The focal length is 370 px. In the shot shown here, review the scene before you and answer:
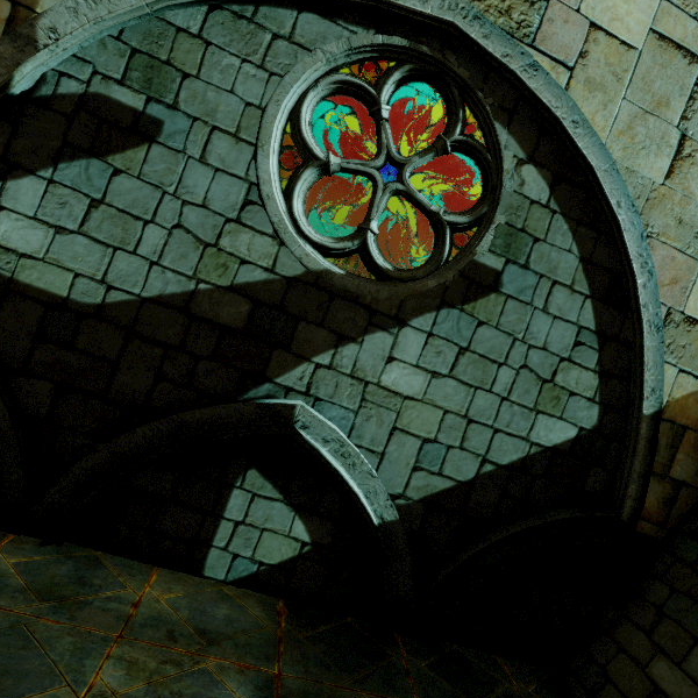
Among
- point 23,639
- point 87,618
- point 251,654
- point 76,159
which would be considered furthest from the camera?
point 76,159

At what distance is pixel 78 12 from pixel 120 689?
235 inches

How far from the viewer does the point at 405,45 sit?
4.15 meters

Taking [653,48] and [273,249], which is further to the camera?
[653,48]

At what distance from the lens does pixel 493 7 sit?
4.18 m

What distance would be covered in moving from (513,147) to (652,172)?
73.3 inches

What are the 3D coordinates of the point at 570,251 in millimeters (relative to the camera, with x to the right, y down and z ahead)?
(2775, -1216, 4608)

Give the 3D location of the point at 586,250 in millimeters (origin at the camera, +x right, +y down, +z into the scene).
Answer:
(3002, -1240, 4640)

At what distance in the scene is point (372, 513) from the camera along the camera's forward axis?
4.32 meters

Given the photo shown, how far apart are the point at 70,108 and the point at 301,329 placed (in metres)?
3.23

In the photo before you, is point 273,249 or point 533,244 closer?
point 273,249

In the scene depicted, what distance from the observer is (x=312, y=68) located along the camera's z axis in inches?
159

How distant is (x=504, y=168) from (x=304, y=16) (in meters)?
2.80

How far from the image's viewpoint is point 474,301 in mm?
4493

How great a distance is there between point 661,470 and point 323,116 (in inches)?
407

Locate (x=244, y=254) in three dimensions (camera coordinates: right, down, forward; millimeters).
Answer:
(-1149, -1048, 4102)

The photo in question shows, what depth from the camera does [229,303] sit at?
4112mm

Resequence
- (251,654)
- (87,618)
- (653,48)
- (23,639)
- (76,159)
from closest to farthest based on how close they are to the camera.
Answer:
(23,639) → (87,618) → (251,654) → (76,159) → (653,48)

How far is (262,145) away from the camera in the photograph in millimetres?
4032

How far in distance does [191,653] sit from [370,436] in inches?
100

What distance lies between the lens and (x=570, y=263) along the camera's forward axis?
4.61m

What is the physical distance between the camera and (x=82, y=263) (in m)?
3.89

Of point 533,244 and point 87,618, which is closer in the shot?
point 87,618
